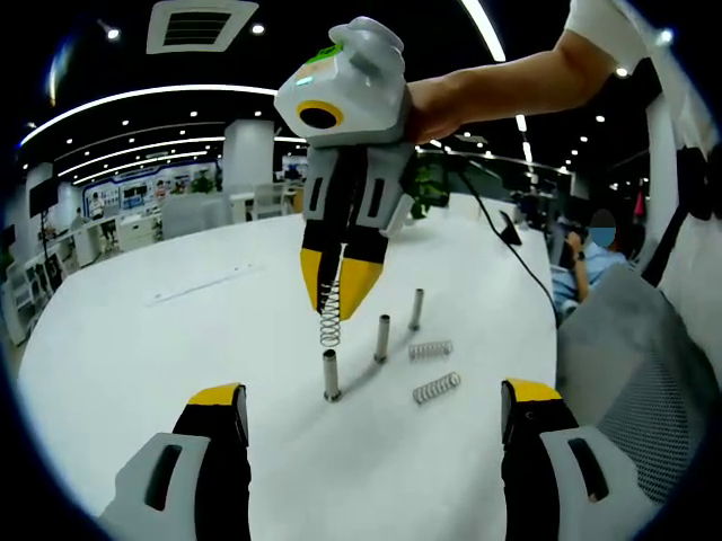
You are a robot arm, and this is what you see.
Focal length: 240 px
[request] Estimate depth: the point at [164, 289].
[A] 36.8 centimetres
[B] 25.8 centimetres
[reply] A
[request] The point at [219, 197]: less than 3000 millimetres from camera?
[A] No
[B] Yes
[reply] B
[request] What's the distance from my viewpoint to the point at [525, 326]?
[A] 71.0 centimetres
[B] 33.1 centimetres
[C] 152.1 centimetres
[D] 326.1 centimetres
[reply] B
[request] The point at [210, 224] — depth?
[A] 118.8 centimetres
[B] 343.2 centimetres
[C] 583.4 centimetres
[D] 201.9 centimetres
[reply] A
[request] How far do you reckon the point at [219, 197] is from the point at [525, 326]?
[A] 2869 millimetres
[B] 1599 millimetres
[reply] B
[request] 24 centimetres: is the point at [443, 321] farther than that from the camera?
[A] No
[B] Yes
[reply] B
